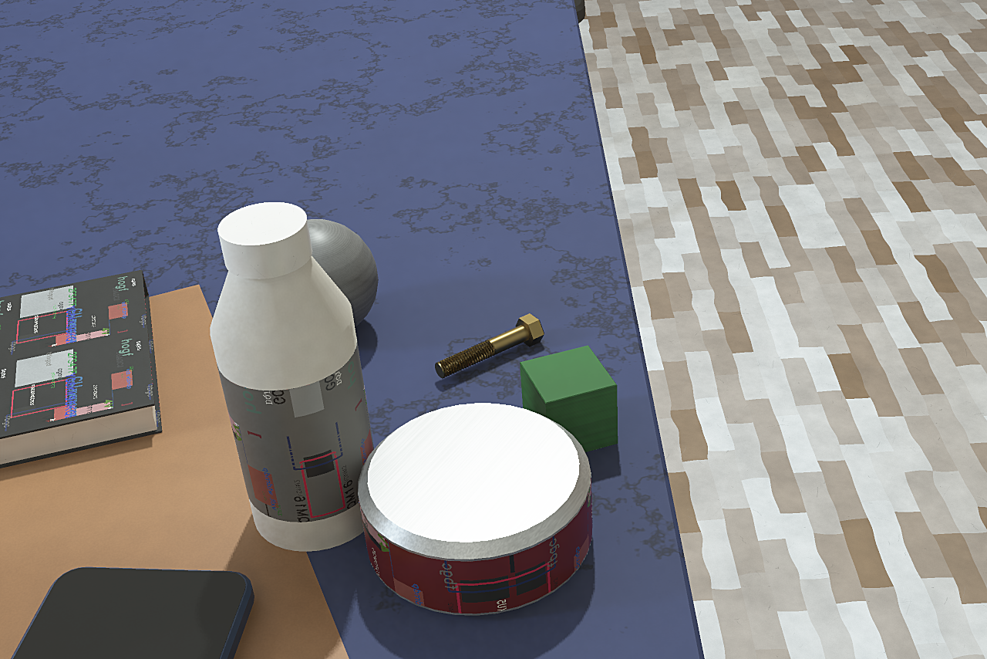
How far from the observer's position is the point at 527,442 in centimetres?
45.2

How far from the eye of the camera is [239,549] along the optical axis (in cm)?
46.6

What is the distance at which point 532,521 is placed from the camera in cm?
41.7

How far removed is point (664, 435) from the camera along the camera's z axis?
175.2cm

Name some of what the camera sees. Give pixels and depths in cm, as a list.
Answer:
- can (476, 508): 42.4 cm
- bolt (493, 346): 55.2 cm

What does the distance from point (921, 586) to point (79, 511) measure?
48.37 inches

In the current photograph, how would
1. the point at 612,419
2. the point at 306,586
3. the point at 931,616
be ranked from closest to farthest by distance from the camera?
the point at 306,586 < the point at 612,419 < the point at 931,616

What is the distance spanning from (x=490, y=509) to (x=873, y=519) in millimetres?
1272

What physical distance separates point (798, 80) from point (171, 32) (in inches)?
81.46

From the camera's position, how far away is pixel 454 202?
0.689 meters

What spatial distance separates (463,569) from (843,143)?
2251 millimetres

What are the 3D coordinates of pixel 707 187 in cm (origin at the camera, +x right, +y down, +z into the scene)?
(41.6, -27.5, 237.0)

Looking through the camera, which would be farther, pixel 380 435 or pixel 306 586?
pixel 380 435

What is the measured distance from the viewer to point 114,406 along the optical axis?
52.1cm

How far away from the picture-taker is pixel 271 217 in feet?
1.360

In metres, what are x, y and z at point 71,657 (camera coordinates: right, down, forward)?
(-0.144, 0.111, 0.415)

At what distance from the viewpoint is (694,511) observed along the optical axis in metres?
1.615

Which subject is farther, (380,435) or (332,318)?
(380,435)
